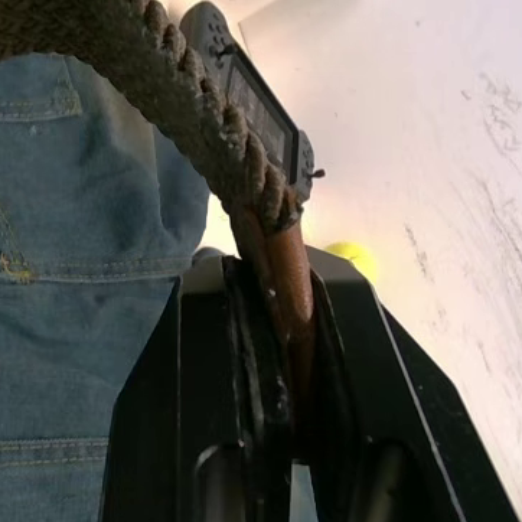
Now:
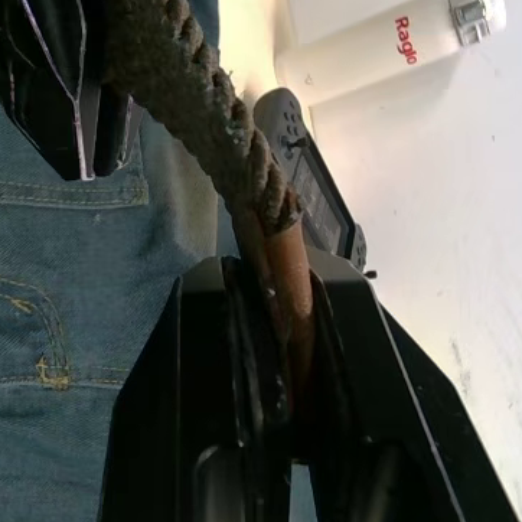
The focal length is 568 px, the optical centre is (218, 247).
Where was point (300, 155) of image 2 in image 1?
[231, 64]
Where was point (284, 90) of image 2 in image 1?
[207, 3]
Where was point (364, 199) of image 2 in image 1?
[304, 106]
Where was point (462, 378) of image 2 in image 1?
[419, 258]
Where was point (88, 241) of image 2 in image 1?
[27, 150]
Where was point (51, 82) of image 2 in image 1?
moved
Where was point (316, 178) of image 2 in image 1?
[252, 87]
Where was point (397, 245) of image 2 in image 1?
[342, 145]
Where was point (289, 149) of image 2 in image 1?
[218, 58]
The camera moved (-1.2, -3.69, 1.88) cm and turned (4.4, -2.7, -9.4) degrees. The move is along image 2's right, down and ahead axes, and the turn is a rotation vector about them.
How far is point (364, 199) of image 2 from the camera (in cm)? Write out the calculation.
Same point in image 1: (304, 106)
Lens distortion: small
With the camera's turn undone = (304, 106) rotated by (-4.4, 2.7, 9.4) degrees = (348, 168)
Parallax in y = 168 - 199 = -31 px
Pixels from centre = 168 - 247 = -79 px
Depth = (focal length * move down - pixels from centre * move ahead) / parallax = (568 * (-3.69) - (-79) * 1.88) / (-31) = (-2095.92 - (-148.52)) / (-31) = -1947.4 / (-31) = 62.8 cm
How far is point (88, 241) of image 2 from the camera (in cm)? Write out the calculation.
Same point in image 1: (27, 150)
Lens distortion: small
With the camera's turn undone = (27, 150) rotated by (-4.4, 2.7, 9.4) degrees = (73, 168)
Parallax in y = 168 - 241 = -73 px
Pixels from centre = 168 - 247 = -79 px
Depth = (focal length * move down - pixels from centre * move ahead) / parallax = (568 * (-3.69) - (-79) * 1.88) / (-73) = (-2095.92 - (-148.52)) / (-73) = -1947.4 / (-73) = 26.7 cm
